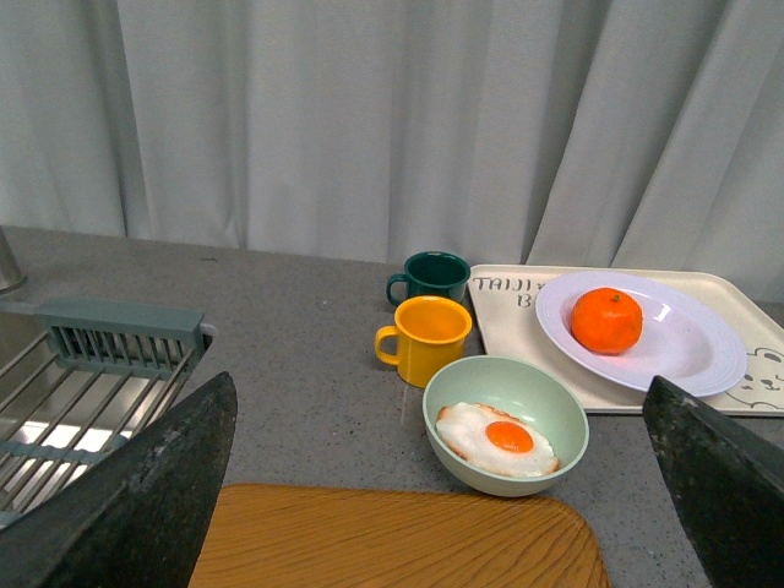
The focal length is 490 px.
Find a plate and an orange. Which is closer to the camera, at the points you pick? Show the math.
Plate: pixel (687, 346), depth ~ 57.2 cm
Orange: pixel (605, 315), depth ~ 51.6 cm
Compare the depths: 51.6 < 57.2
Answer: orange
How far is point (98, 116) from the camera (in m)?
0.633
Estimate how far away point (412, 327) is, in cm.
49.8
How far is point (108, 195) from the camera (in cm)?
69.5
